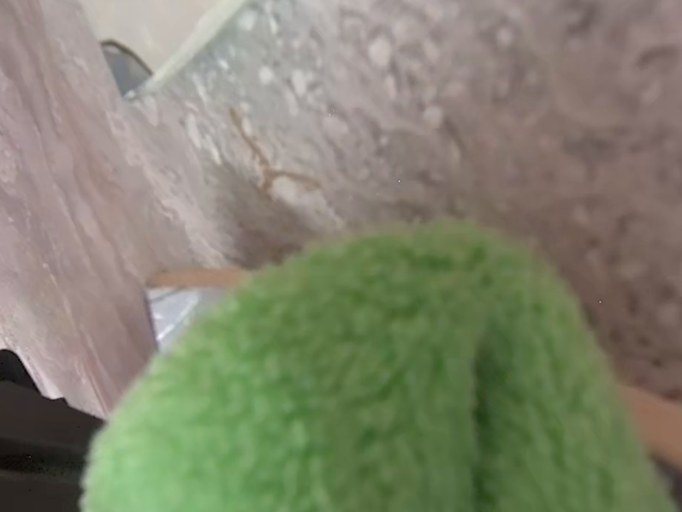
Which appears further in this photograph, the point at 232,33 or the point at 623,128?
the point at 232,33

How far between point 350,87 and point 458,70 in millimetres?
16

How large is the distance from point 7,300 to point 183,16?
0.177m

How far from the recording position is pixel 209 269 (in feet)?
0.364

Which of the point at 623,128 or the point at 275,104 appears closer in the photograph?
the point at 623,128

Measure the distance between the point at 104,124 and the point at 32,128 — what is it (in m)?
0.041

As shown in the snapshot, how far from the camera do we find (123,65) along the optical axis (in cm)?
11.0

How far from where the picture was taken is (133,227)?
0.128 meters

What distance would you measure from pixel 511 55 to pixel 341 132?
0.082 ft

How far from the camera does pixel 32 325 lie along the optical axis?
21.2 cm

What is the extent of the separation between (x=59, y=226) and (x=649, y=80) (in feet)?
0.494

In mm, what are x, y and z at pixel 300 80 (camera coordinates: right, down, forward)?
(-5, -22, 80)

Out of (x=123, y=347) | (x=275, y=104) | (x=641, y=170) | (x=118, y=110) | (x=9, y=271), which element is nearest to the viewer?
(x=641, y=170)

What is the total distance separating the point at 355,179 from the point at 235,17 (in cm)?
2.9

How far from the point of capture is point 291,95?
0.082m

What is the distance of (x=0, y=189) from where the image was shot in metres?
0.185

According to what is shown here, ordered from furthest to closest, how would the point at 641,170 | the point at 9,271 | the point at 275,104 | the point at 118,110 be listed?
the point at 9,271
the point at 118,110
the point at 275,104
the point at 641,170

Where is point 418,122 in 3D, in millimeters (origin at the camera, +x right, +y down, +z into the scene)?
(9, -14, 69)

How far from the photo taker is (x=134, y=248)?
0.131m

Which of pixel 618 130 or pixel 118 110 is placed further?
pixel 118 110

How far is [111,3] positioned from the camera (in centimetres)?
10.7

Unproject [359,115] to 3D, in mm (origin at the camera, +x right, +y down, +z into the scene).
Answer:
(2, -16, 75)

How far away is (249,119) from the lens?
90mm
